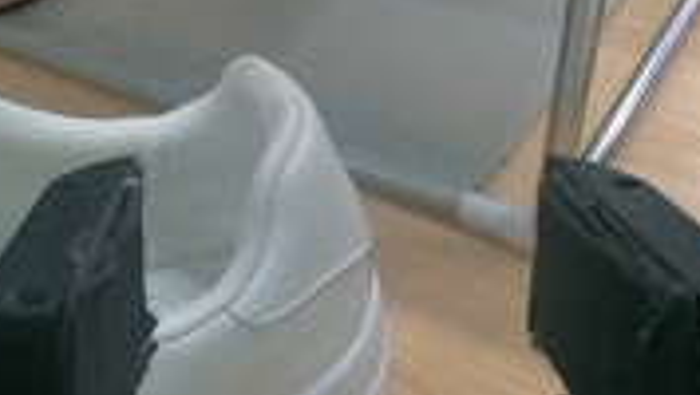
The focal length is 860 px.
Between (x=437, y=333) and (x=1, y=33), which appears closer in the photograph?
(x=437, y=333)

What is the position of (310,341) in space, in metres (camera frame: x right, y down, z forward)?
(-0.009, 0.032, 0.195)

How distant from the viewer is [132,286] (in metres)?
0.088

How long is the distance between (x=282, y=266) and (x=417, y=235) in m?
0.121

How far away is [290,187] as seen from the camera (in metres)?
0.179

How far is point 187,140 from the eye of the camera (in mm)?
218

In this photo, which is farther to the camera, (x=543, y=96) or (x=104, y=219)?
(x=543, y=96)

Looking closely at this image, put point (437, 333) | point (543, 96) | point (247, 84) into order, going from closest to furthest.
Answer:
point (247, 84)
point (437, 333)
point (543, 96)

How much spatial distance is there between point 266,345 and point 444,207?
0.420 feet

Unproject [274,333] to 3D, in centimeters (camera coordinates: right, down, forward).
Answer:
(-1.6, 2.9, 18.5)

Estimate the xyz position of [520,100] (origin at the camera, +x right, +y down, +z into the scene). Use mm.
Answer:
(66, -38, 346)

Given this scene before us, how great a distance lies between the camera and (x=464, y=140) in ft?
1.081

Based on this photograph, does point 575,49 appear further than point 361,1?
No

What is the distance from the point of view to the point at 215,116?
0.213 m

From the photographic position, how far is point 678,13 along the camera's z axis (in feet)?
1.242

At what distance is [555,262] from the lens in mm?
96

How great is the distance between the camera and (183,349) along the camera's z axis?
0.176 metres

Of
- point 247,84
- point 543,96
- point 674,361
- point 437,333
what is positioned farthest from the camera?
point 543,96

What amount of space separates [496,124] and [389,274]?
0.085m

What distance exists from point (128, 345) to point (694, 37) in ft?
1.144

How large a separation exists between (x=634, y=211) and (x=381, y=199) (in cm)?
22.2

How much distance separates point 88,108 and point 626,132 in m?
0.216

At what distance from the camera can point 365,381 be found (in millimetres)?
218
